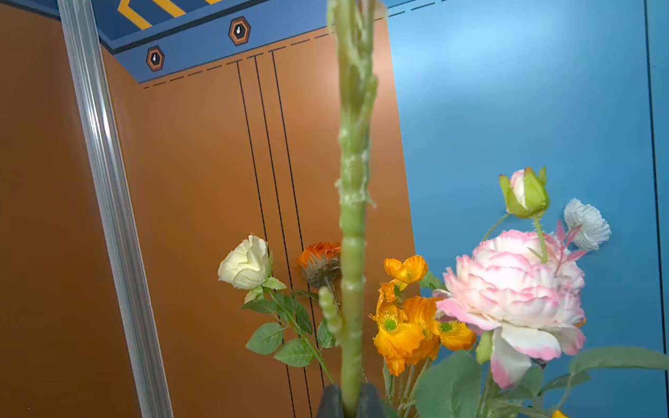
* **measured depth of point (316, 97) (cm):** 59.1
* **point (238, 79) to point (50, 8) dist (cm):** 40.0
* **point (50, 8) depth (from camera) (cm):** 69.2
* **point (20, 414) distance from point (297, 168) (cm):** 59.3
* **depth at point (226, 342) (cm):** 74.4
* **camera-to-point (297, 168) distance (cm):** 62.5
